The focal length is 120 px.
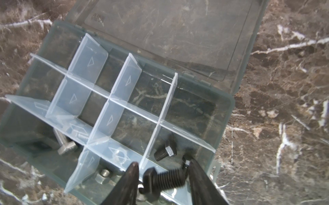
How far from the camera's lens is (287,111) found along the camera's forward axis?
0.587ft

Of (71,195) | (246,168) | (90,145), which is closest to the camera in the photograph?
(90,145)

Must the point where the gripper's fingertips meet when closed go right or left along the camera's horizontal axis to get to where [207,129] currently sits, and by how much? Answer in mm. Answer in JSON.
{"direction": "right", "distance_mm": 71}

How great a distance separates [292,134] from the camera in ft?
0.573

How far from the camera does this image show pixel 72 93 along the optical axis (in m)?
0.180

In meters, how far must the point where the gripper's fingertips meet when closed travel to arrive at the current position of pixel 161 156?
0.085

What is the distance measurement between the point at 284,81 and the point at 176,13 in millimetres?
213

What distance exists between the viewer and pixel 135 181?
3.44 inches

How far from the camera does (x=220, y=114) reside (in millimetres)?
188

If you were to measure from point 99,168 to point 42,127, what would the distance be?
0.137 m

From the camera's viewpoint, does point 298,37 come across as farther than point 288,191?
Yes

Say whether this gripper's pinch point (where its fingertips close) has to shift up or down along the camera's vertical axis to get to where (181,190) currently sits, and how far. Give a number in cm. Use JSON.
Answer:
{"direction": "down", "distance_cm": 5.8}

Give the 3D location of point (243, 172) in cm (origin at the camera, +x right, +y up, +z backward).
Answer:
(12.1, -10.1, -17.6)

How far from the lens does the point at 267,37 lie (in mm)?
195

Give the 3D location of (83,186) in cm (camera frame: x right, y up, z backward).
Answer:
(-11.6, -11.3, -16.3)

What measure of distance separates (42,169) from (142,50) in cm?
22.7

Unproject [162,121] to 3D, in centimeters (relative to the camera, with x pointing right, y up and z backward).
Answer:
(-0.3, -2.5, -15.3)

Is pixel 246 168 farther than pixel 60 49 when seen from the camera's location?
No

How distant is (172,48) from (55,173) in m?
0.255

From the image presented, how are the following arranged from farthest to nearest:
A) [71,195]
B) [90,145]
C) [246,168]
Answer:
[71,195]
[246,168]
[90,145]

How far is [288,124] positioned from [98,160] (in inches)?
12.03

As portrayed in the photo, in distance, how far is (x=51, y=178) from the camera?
0.513 ft

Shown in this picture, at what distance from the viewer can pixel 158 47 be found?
0.213 meters

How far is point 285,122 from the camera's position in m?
0.177

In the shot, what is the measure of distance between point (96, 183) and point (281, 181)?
0.909ft

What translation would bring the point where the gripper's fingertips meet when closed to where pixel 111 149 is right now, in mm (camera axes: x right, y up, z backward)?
(-74, -14, -69)

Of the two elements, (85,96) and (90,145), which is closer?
(90,145)
